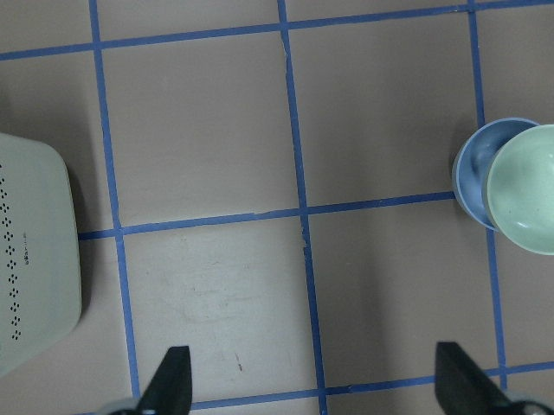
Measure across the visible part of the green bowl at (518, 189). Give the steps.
Real size ≈ 12.8 cm
Edges: (518, 135), (518, 244)
Size in the image = 244 − 135 = 109 px
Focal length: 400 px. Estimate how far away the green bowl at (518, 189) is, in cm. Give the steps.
Depth = focal length × real size ÷ size in the image = 400 × 12.8 ÷ 109 = 47.0 cm
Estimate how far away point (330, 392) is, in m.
0.525
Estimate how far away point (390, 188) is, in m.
0.520
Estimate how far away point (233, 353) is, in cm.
52.2
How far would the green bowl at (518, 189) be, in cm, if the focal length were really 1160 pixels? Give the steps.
Depth = focal length × real size ÷ size in the image = 1160 × 12.8 ÷ 109 = 136.2 cm
